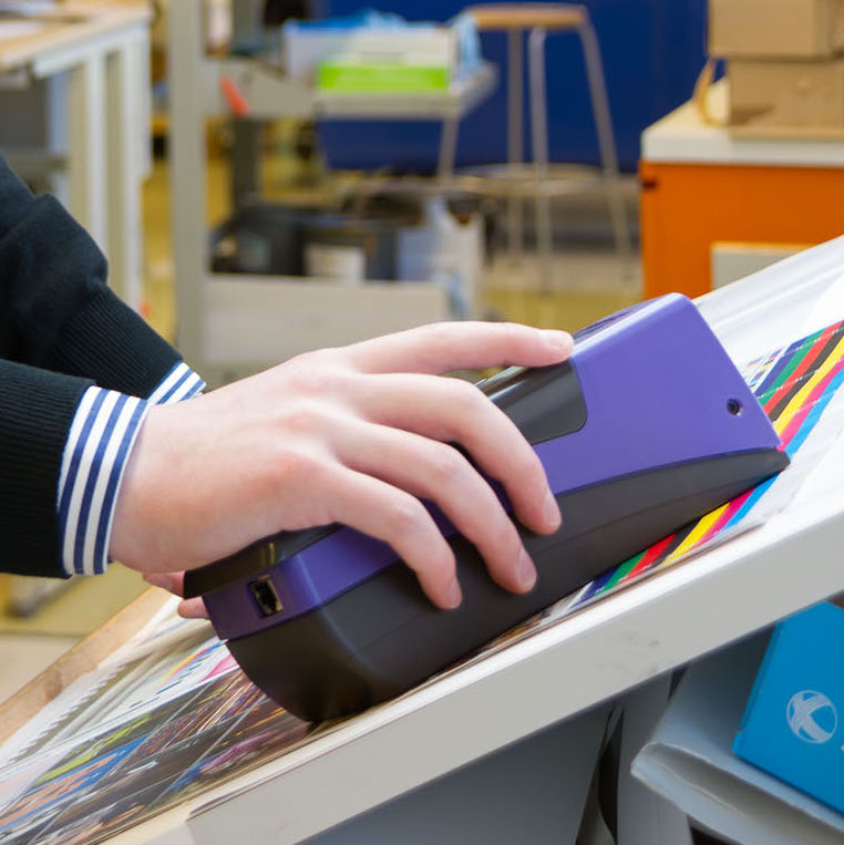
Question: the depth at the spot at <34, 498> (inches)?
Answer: 33 in

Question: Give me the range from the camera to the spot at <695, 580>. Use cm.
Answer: 74 cm

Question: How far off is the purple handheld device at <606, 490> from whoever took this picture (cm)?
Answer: 85 cm

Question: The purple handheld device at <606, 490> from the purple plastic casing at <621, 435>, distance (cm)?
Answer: 2 cm

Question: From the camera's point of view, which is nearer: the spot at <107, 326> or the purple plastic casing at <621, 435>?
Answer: the purple plastic casing at <621, 435>

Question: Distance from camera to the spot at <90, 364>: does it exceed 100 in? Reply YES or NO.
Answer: NO

